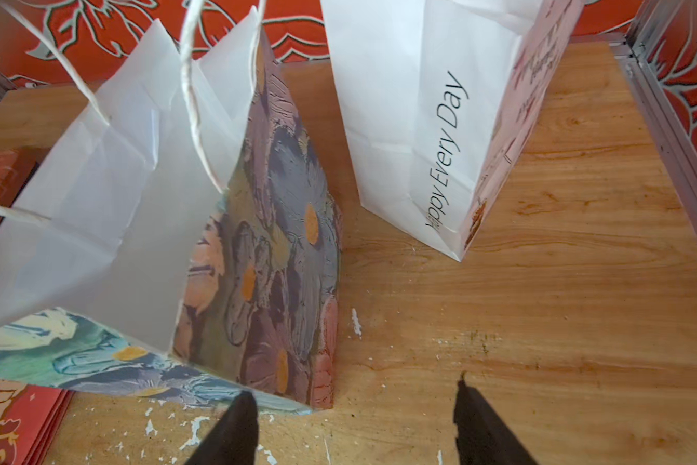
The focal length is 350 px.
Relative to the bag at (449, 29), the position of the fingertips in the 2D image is lower.
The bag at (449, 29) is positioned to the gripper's right.
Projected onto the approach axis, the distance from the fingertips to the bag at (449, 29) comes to 0.177 m.
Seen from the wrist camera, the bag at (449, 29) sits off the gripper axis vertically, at 0.084 m up.
